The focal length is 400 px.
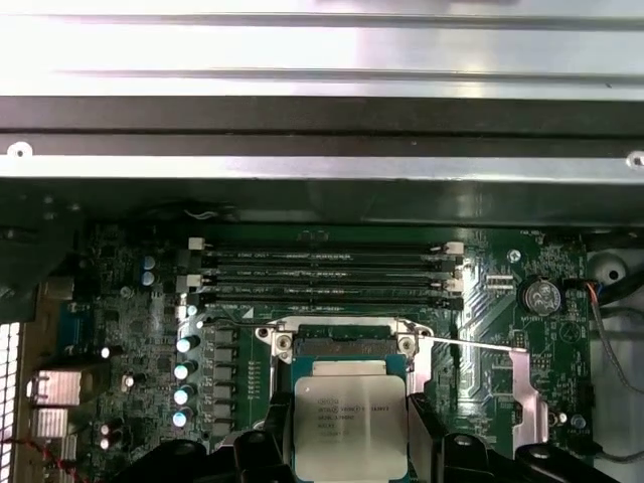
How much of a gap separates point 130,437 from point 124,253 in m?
0.107

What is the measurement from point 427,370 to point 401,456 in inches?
3.16

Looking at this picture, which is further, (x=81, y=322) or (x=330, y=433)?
(x=81, y=322)

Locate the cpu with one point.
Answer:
(349, 422)

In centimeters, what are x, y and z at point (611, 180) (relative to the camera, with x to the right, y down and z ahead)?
(6.4, -1.5, 8.6)

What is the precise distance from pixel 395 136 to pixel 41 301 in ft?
0.693

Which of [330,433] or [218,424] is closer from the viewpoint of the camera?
[330,433]

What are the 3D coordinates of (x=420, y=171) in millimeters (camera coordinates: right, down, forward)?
(21, -16, 86)

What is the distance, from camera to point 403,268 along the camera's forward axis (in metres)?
0.231

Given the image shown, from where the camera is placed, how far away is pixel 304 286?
0.232 m

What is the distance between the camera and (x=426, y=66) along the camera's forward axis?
0.266 meters

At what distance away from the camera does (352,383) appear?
0.498 feet

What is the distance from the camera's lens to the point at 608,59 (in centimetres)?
26.2

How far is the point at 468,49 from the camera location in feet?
0.871

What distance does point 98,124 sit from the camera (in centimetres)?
8.8

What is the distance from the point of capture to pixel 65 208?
0.591ft

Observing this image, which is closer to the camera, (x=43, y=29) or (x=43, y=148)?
(x=43, y=148)

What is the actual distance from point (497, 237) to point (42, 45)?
0.327m
